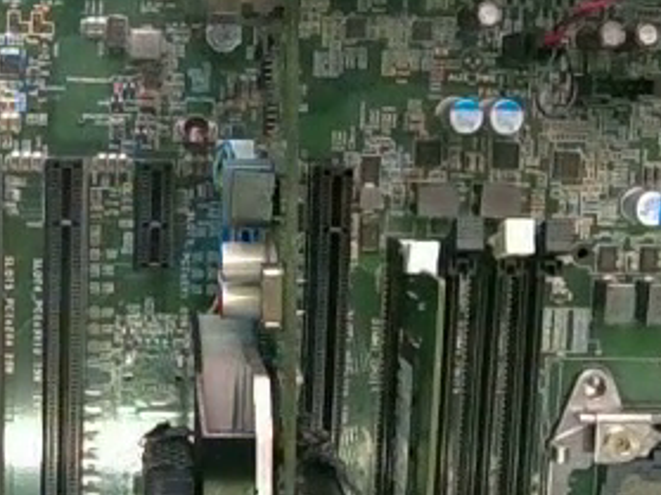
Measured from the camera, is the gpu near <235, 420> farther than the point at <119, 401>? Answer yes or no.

no

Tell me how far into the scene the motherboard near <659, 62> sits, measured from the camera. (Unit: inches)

9

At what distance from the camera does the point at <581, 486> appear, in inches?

10

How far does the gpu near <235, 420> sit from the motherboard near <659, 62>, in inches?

6

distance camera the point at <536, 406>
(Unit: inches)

9

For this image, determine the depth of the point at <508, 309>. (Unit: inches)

9

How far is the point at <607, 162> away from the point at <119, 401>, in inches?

5

